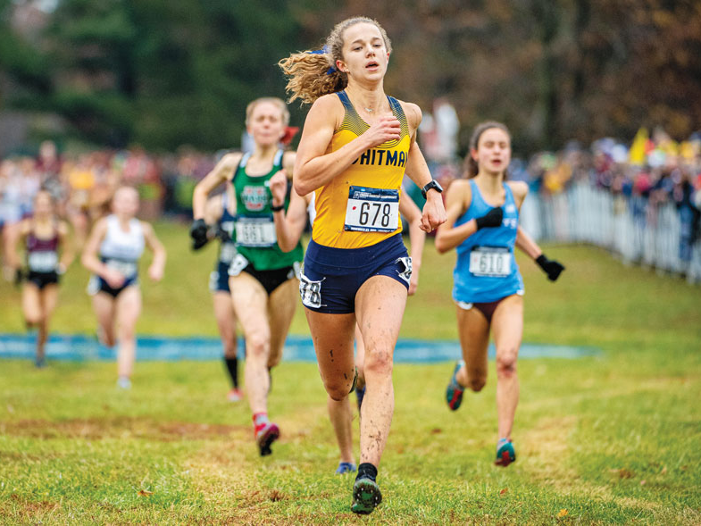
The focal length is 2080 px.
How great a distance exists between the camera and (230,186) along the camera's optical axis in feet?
56.3

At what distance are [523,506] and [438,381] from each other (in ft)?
38.3

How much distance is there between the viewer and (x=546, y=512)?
11.0 meters

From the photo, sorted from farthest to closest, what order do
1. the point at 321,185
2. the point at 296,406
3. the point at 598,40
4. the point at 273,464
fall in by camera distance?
the point at 598,40 > the point at 296,406 > the point at 273,464 > the point at 321,185

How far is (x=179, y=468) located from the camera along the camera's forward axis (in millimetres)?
13090

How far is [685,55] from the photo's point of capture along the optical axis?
51749 millimetres

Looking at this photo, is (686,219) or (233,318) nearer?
(233,318)

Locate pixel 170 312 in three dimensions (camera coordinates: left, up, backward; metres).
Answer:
(3.14, -0.85, -36.21)

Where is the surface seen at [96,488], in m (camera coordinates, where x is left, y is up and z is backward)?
(1.45, -1.29, -11.93)

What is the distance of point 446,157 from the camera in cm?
6273

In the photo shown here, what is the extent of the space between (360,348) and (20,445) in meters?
2.43

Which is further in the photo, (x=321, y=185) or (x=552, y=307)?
(x=552, y=307)

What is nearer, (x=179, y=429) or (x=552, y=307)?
(x=179, y=429)

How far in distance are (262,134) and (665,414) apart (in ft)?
14.3

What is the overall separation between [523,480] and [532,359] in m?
12.2

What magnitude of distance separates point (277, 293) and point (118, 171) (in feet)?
188

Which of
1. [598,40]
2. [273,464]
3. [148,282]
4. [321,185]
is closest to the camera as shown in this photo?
[321,185]

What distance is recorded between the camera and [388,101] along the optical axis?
1124 cm

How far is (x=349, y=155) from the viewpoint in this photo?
10.4 metres

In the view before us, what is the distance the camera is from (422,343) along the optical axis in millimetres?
28894

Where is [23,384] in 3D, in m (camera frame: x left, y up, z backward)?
(3.55, -1.32, -22.61)

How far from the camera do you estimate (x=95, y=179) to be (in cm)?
6716

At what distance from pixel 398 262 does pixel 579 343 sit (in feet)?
57.3
